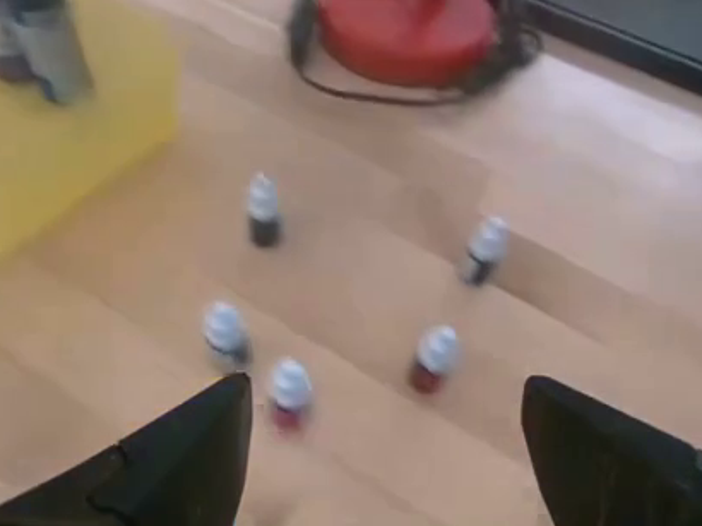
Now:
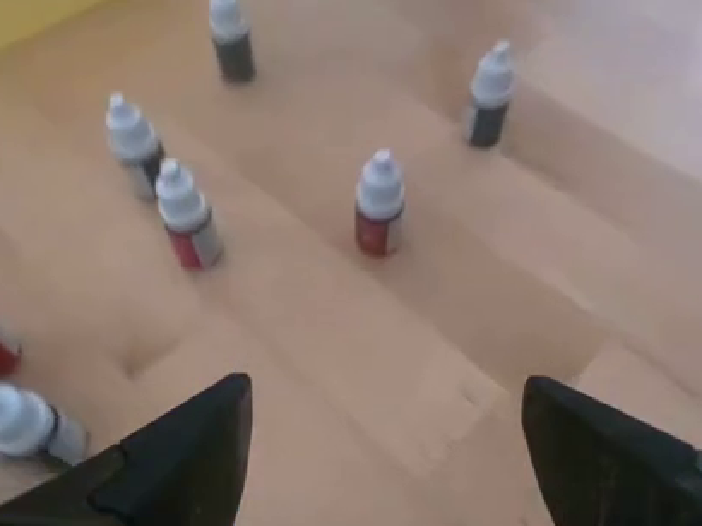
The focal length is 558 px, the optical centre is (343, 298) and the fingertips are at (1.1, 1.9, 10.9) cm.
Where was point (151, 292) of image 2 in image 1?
[260, 456]
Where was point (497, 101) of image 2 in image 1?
[495, 257]
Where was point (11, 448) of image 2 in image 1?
out of view
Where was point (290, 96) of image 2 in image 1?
[315, 254]
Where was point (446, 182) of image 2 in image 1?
[458, 317]
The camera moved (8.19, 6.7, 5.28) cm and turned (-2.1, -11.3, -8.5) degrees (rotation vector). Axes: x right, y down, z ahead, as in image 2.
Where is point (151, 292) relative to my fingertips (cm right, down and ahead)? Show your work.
Same point in image 1: (260, 456)
Lens distortion: small
Corrected for the turn = (260, 456) rotated by (2.1, 11.3, 8.5) degrees = (350, 427)
Shift in x = 350 − 151 = 199 px
Pixels from centre = 350 − 343 = 7 px
Depth = (focal length × move right − pixels from centre × move ahead) / shift = (558 × 8.19 − 7 × 5.28) / 199 = (4570.02 − 36.96) / 199 = 4533.06 / 199 = 22.8 cm
Right of the camera = (x − centre x) × depth / focal length = (151 − 343) × 22.8 / 558 = -7.8 cm
Down from the camera = (y − centre y) × depth / focal length = (292 − 298) × 22.8 / 558 = -0.2 cm
From the fingertips = (right, down, depth) − fingertips = (-7.8, -0.2, 22.8) − (1.1, 1.9, 10.9) = (-8.9, -2.1, 11.9) cm
Between the fingers? no
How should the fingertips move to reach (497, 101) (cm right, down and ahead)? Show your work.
Same point in image 1: (495, 257)
Lens distortion: small
Corrected for the turn = (495, 257) rotated by (2.1, 11.3, 8.5) degrees = (628, 266)
Shift in y = 266 − 101 = 165 px
Pixels from centre = 266 − 298 = -32 px
Depth = (focal length × move down − pixels from centre × move ahead) / shift = (558 × 6.7 − (-32) × 5.28) / 165 = (3738.6 − (-168.96)) / 165 = 3907.56 / 165 = 23.7 cm
Right of the camera = (x − centre x) × depth / focal length = (497 − 343) × 23.7 / 558 = 6.5 cm
Down from the camera = (y − centre y) × depth / focal length = (101 − 298) × 23.7 / 558 = -8.4 cm
From the fingertips = (right, down, depth) − fingertips = (6.5, -8.4, 23.7) − (1.1, 1.9, 10.9) = (5.4, -10.3, 12.8) cm
Between the fingers? no
